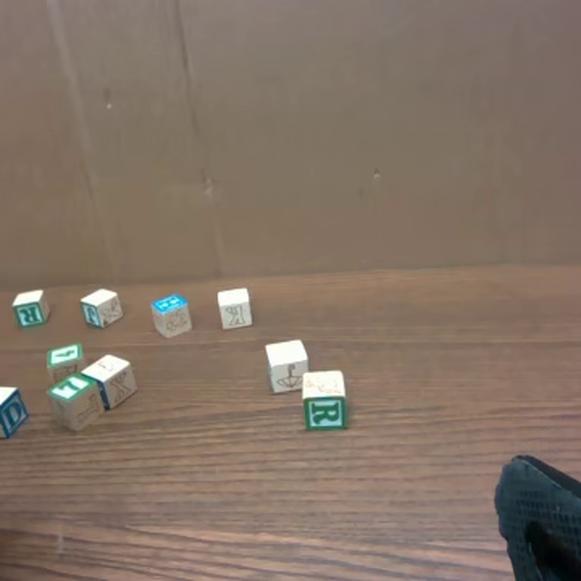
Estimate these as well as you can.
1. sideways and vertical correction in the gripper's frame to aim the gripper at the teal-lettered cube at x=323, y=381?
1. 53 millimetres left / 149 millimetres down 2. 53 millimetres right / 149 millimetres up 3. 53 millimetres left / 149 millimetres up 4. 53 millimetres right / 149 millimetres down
4.
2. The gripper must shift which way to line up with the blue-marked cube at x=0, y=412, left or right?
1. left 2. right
1.
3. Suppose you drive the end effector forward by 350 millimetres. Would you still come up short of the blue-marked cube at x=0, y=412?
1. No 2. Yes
1.
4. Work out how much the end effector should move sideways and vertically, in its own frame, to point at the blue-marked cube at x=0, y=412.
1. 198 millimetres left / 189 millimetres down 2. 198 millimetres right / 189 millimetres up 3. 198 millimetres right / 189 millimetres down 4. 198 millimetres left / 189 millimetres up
1.
